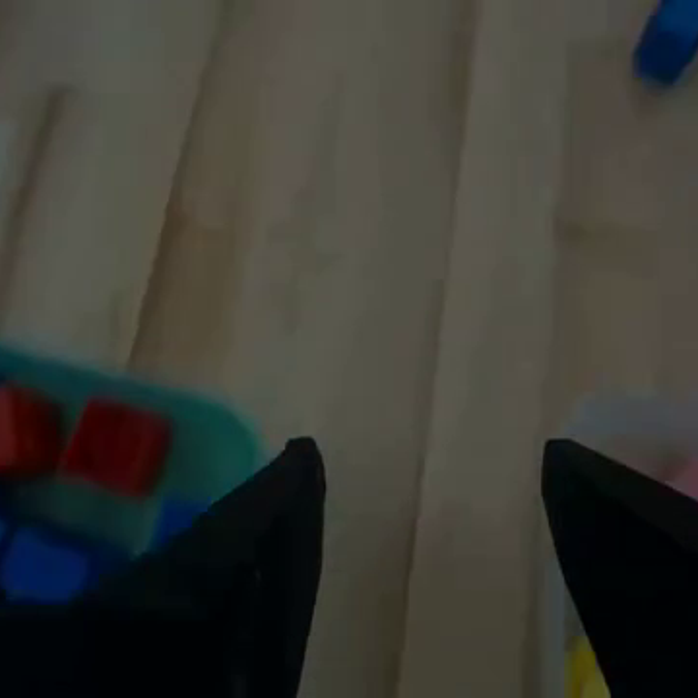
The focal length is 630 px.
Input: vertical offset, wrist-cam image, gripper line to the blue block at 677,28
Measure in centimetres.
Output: 10 centimetres up
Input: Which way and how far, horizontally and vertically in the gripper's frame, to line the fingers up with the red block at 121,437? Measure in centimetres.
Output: 12 centimetres to the left / 6 centimetres down
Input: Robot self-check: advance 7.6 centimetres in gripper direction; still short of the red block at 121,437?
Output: yes
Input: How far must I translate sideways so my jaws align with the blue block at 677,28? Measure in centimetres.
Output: 12 centimetres to the right
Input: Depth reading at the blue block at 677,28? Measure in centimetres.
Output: 28 centimetres
